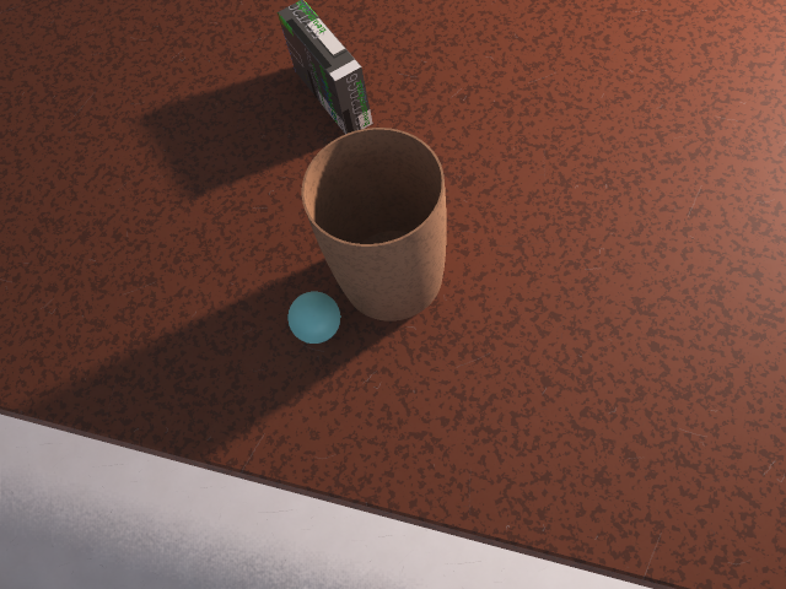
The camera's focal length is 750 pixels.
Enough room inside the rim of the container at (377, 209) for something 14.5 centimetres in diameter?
no

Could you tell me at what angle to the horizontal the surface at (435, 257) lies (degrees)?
about 87°

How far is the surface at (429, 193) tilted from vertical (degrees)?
about 2°

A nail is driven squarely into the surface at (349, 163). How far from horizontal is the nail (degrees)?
about 1°

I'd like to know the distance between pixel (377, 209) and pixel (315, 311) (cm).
about 10.0 centimetres

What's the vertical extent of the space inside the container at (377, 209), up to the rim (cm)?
about 12.1 centimetres

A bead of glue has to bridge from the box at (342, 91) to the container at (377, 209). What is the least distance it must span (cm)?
about 10.2 centimetres

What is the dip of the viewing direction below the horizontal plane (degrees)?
about 62°

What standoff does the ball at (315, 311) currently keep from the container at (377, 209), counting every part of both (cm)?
about 1.0 centimetres

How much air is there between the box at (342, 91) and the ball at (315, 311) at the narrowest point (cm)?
about 16.8 centimetres

